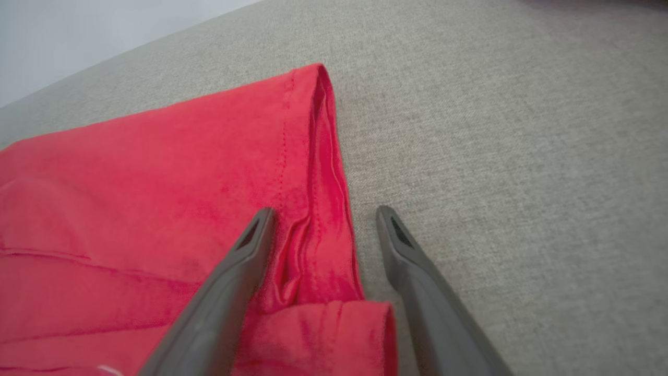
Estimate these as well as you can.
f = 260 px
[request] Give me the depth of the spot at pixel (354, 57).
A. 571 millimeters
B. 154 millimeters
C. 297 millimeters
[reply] B.
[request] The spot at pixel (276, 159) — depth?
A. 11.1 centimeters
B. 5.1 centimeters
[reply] A.
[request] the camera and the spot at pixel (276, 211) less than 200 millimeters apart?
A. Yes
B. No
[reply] A.
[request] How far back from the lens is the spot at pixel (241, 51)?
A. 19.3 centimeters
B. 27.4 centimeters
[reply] A.
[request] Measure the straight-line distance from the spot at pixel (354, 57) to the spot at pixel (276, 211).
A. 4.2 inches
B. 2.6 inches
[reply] A.
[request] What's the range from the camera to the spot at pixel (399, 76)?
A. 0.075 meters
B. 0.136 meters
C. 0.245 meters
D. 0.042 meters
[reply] B.
